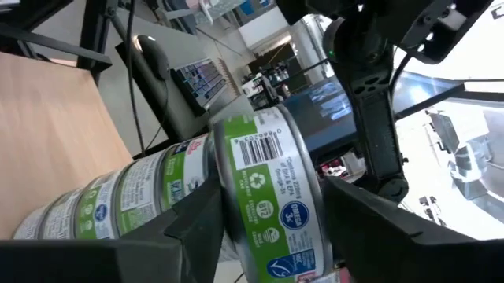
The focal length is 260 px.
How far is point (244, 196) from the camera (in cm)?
9.5
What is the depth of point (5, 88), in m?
0.212
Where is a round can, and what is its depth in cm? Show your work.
Position in the image: (273, 203)
Edge pixels: (225, 205), (319, 187)
Size in pixels = √((319 - 225)² + (205 - 187)²) = 96 px
True size ≈ 3.6 cm
Distance from the camera = focal length · true size / size in pixels = 260 · 3.6 / 96 = 9.8 cm
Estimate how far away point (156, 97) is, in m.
0.620
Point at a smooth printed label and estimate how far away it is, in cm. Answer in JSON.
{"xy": [137, 212], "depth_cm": 13.9}
